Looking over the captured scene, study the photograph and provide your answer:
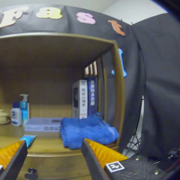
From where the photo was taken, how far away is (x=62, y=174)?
0.221 meters

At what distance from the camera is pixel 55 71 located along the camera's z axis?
24.17 inches

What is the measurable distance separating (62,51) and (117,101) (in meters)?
0.303

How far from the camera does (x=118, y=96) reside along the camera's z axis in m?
0.339

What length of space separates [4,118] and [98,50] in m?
0.567

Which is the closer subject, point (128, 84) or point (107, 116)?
point (107, 116)

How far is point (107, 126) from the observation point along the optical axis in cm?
33.4

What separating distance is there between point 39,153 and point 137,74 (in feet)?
3.459

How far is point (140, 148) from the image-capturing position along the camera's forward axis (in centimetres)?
90.6

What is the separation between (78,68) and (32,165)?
2.019 feet

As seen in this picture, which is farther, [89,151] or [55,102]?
[55,102]

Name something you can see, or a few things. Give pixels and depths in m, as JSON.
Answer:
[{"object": "wooden cabinet", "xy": [40, 172], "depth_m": 0.197}, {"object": "blue pump bottle", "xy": [24, 107], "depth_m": 0.446}, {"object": "drawer", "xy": [56, 166], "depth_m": 0.218}, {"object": "small blue packet", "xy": [28, 139], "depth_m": 0.262}, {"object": "flat grey box", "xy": [43, 124], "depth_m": 0.401}, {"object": "folded blue towel", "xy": [87, 132], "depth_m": 0.286}]

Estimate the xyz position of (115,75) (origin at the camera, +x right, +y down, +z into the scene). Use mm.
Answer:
(87, -54, 357)

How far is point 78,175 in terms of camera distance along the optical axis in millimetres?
241

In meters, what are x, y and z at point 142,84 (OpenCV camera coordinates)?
(0.563, -0.082, 1.047)

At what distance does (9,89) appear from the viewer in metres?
0.489

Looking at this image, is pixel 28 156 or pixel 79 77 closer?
pixel 28 156

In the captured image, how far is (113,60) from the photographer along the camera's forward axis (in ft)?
1.196
